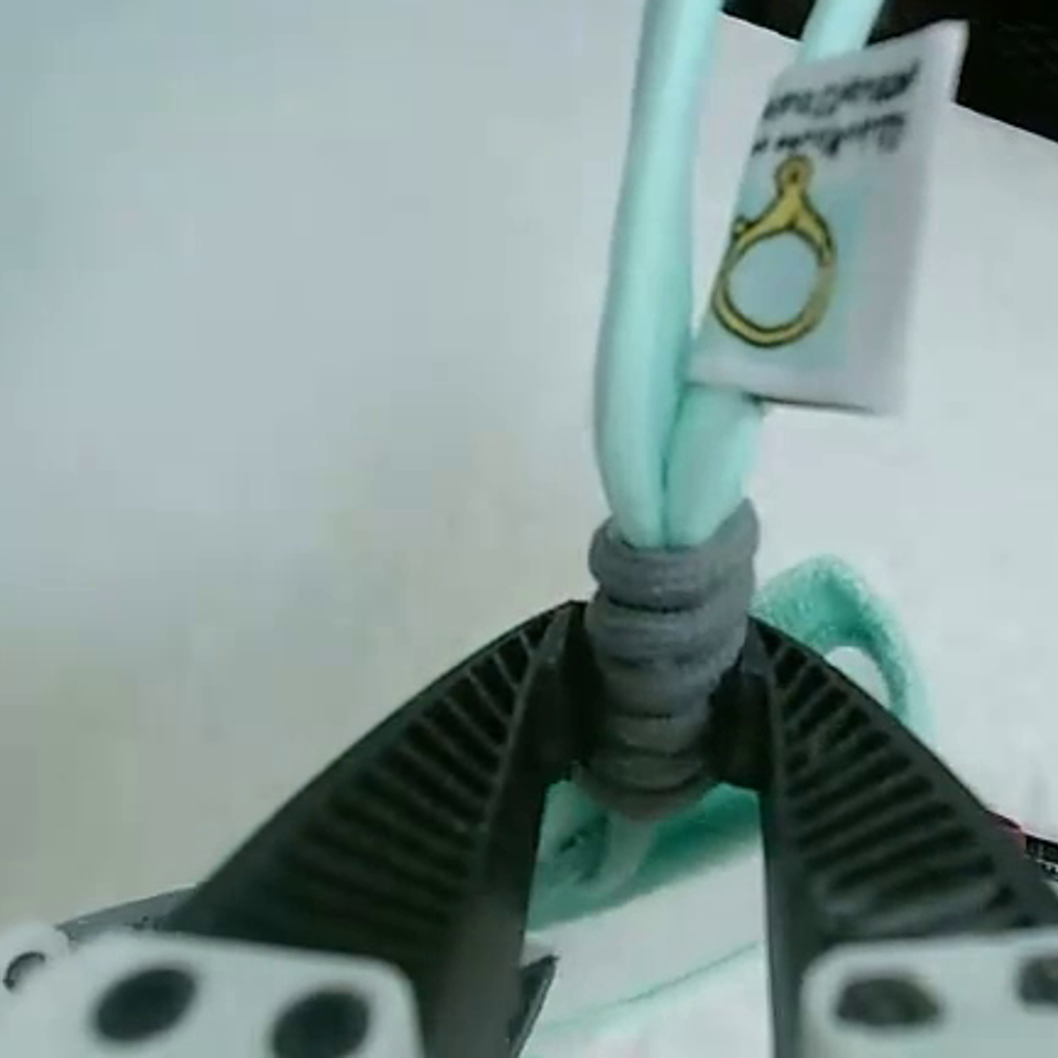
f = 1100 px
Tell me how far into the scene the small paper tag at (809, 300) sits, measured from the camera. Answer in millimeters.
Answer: Around 107mm.
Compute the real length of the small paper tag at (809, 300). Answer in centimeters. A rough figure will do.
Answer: Around 3cm.
